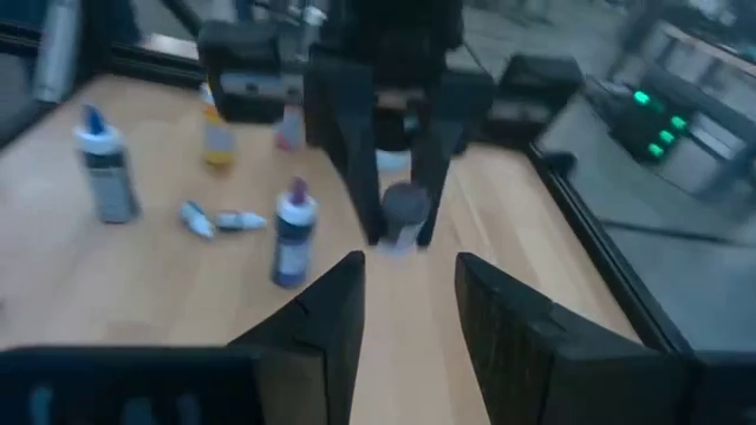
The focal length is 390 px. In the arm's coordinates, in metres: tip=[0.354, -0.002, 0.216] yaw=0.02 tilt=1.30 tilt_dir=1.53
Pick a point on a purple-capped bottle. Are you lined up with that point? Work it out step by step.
Purple-capped bottle: pixel (295, 206)
Where the gripper would land if it went straight down: below the image
Error right in the image ~ -0.055 m
Error up in the image ~ 0.182 m
Image right, in the arm's axes = (cos(yaw), sin(yaw)) = (cos(0.02), sin(0.02)) = (1.000, 0.020)
Image up, in the arm's axes = (-sin(yaw), cos(yaw)) = (-0.020, 1.000)
Move = error right * image right + error up * image up = -0.055 * (1.000, 0.020) + 0.182 * (-0.020, 1.000) = (-0.059, 0.181) m
Goal = tip + move = (0.354, -0.002) + (-0.059, 0.181) = (0.295, 0.179) m
Distance to move = sqrt((-0.059)**2 + 0.181**2) = 0.190 m
Lined up (within 0.02 m)? 0.190 >= 0.02, so no
